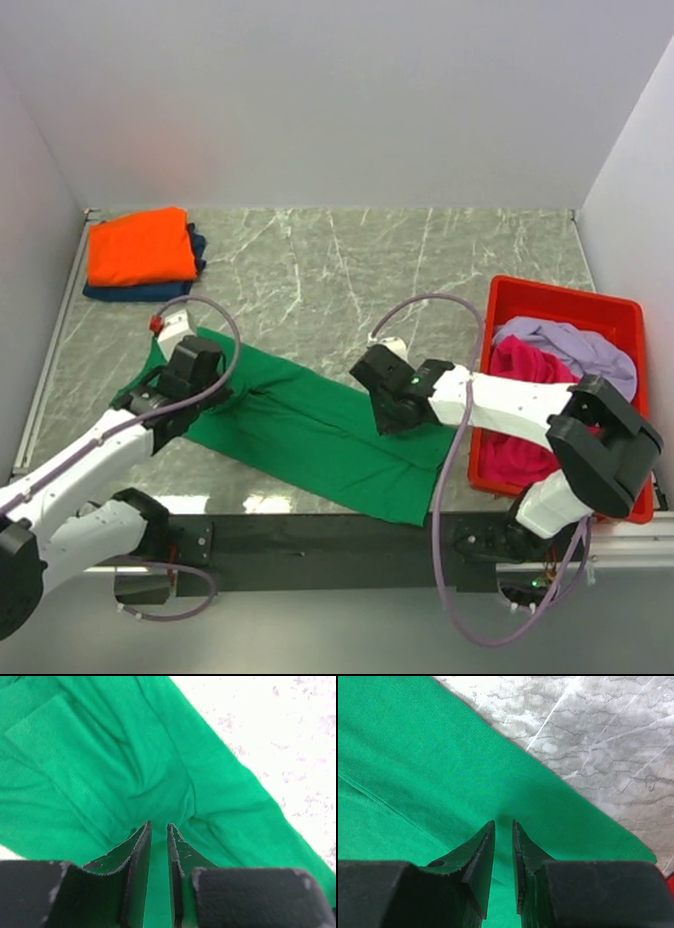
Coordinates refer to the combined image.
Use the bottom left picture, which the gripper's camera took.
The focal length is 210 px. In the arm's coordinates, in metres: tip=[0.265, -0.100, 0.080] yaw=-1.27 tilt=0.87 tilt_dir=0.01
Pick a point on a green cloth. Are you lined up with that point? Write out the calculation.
Green cloth: pixel (131, 755)
Going straight down, the gripper lands at: (142, 816)
Error right in the image: about -0.013 m
Error up in the image: about 0.060 m
Image right, in the arm's axes = (cos(yaw), sin(yaw)) = (cos(-1.27), sin(-1.27)) = (0.296, -0.955)
Image up, in the arm's axes = (-sin(yaw), cos(yaw)) = (0.955, 0.296)
Move = error right * image right + error up * image up = -0.013 * (0.296, -0.955) + 0.060 * (0.955, 0.296) = (0.053, 0.030) m
Target = tip + move = (0.265, -0.100) + (0.053, 0.030) = (0.318, -0.070) m
Length of the move = sqrt(0.053^2 + 0.030^2) = 0.061 m
Lined up (within 0.02 m)? 0.061 >= 0.02, so no
